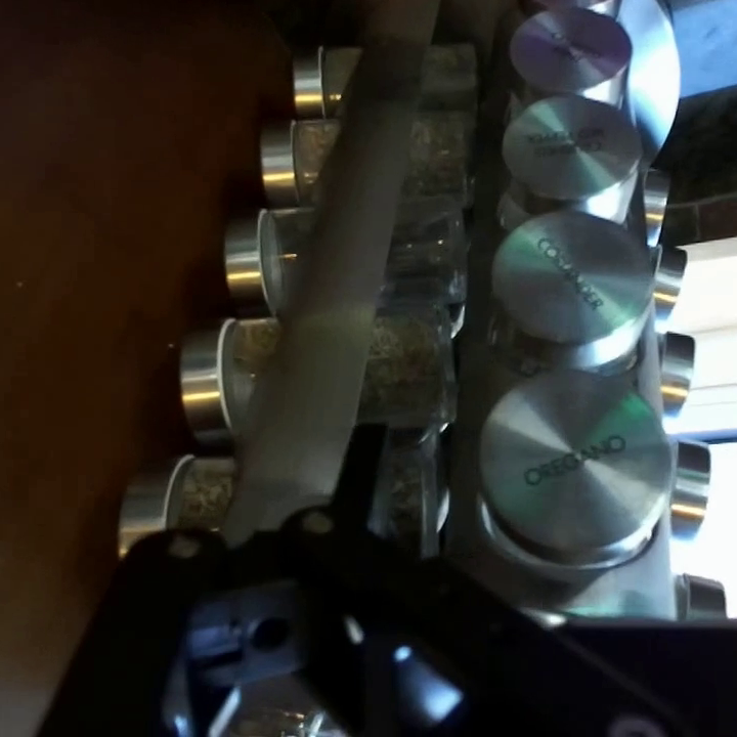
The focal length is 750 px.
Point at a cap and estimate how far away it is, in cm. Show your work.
Position in the image: (576, 464)
Edges: (480, 468), (673, 468)
Size in the image = 673 − 480 = 193 px
Physical size ≈ 4.7 cm
Distance from the camera = focal length × physical size / size in the image = 750 × 4.7 / 193 = 18.3 cm
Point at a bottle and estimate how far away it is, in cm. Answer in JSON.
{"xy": [449, 68], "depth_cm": 34.8}
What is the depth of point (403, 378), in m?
0.248
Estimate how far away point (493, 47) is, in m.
0.347
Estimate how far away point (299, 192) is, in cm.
32.1
